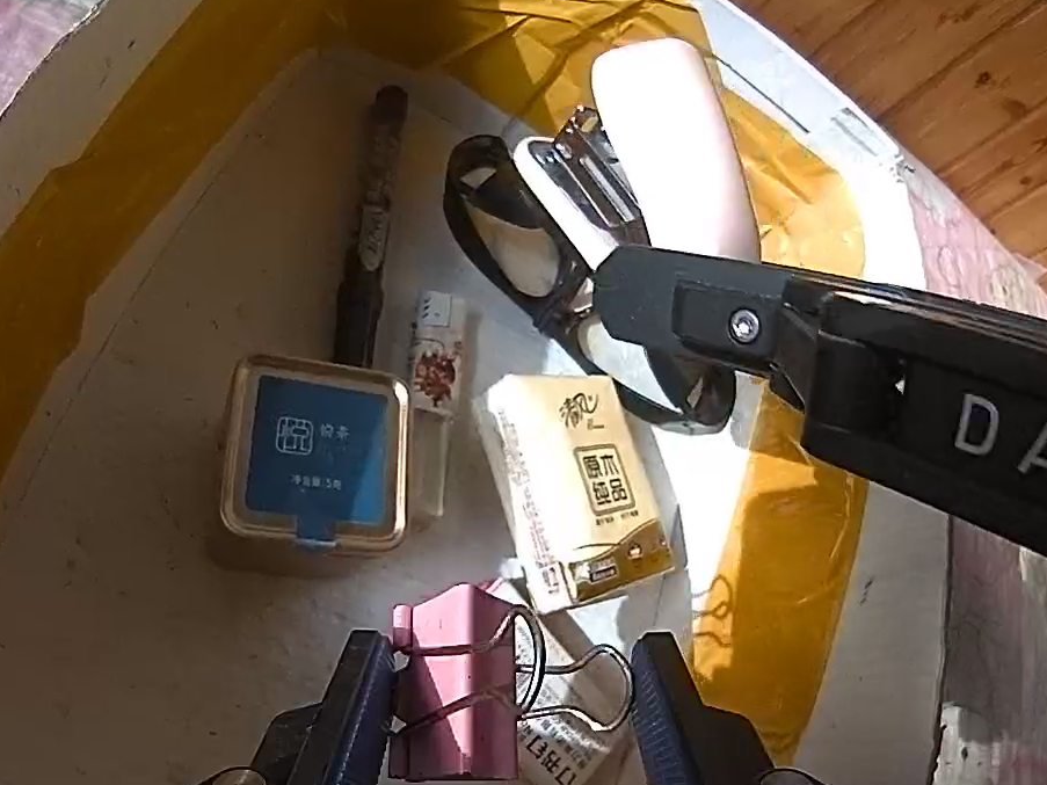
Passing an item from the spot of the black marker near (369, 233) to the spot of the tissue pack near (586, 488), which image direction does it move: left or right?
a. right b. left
a.
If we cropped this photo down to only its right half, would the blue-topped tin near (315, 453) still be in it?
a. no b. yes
a.
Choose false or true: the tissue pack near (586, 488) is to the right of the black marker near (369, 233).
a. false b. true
b.
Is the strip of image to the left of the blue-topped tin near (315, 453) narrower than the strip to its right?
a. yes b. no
a.
